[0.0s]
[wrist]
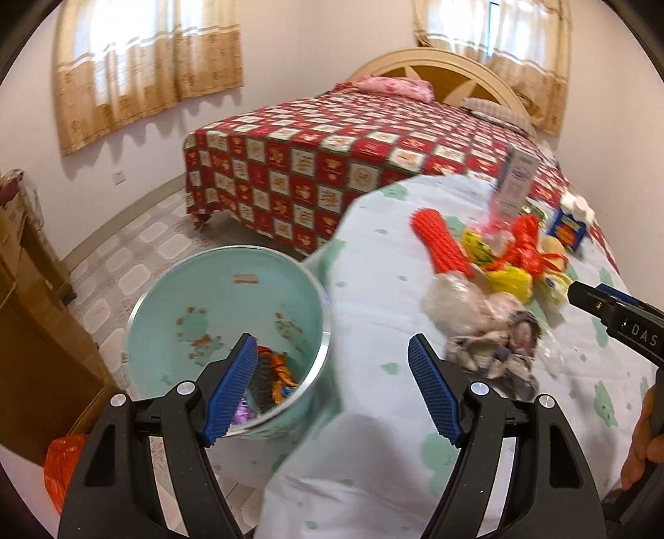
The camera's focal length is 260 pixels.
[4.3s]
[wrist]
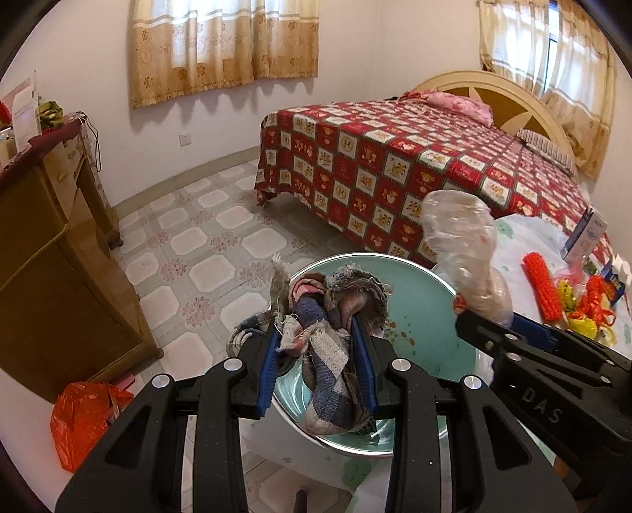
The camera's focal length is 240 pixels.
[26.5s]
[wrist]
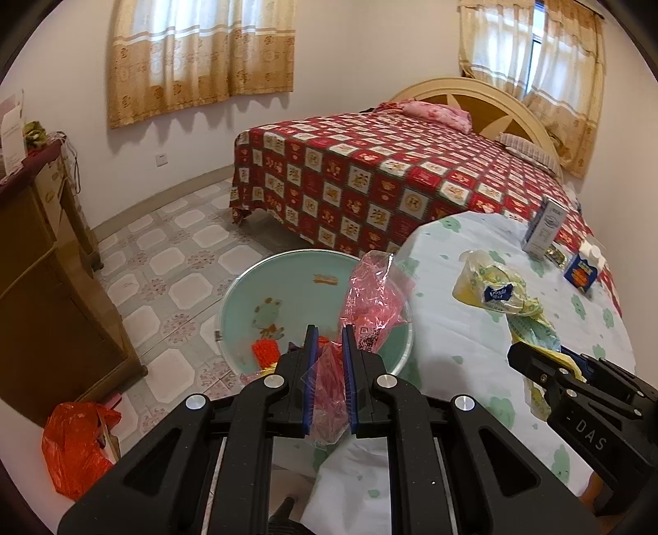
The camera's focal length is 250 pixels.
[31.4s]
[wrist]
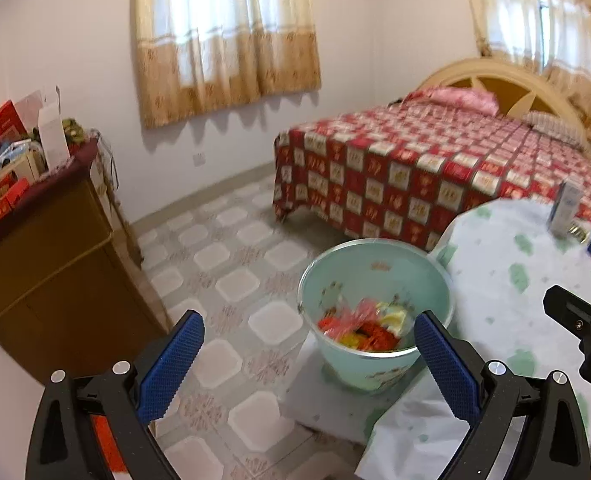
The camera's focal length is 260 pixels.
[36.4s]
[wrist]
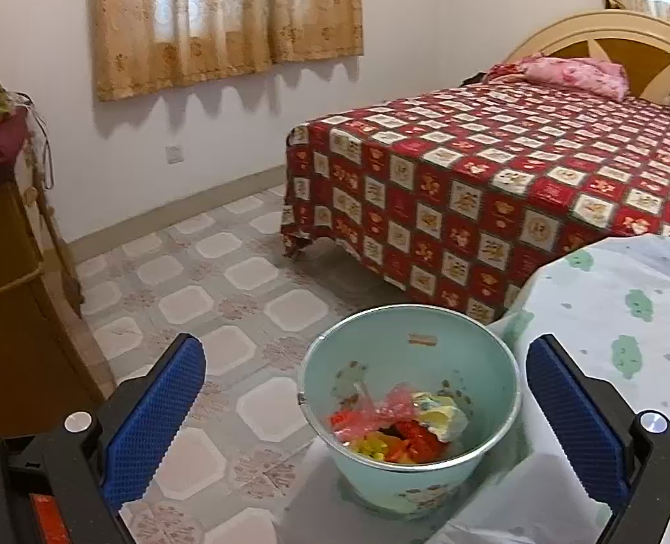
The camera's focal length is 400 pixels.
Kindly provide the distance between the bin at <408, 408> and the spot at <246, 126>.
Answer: Estimated: 189.4cm.
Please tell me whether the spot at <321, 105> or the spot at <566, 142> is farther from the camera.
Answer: The spot at <321, 105> is further away.
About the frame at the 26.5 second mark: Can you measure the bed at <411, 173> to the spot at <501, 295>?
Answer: Around 61.2cm, point to point.
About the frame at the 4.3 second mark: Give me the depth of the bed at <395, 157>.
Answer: The bed at <395, 157> sits about 65.1cm away.
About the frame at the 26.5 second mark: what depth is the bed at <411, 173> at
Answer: About 66.2cm from the camera.
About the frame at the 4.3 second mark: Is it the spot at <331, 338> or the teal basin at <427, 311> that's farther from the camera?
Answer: Looks like the teal basin at <427, 311>.
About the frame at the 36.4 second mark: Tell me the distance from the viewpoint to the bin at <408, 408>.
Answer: I'd estimate 44.8cm.
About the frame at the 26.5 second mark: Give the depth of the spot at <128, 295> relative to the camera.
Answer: I'd estimate 95.1cm.
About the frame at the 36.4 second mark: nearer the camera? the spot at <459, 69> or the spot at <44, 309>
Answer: The spot at <44, 309> is closer to the camera.
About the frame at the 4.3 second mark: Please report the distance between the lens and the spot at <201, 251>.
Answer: 111.3cm or so.
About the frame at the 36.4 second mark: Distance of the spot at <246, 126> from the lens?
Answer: About 200.5cm from the camera.
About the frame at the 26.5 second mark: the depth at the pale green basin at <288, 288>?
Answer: The camera is 38.1cm from the pale green basin at <288, 288>.
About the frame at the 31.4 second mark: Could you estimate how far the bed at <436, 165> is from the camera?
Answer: The camera is 70.5cm from the bed at <436, 165>.
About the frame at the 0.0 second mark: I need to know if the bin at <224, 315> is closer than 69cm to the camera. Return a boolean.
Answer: true
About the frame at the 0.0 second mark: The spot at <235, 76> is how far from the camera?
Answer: 154.4cm or so.
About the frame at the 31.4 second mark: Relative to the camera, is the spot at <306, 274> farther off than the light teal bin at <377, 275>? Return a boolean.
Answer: false
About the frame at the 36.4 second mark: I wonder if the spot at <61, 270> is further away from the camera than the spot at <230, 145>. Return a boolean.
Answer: false
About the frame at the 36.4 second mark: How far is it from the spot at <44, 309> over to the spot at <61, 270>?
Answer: That's roughly 29.0cm.
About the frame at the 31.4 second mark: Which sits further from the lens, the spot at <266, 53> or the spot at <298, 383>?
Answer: The spot at <266, 53>.
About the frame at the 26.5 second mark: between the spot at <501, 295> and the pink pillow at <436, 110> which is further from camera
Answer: That's the pink pillow at <436, 110>.
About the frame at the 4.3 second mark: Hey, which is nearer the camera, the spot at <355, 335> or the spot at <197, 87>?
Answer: The spot at <355, 335> is closest.
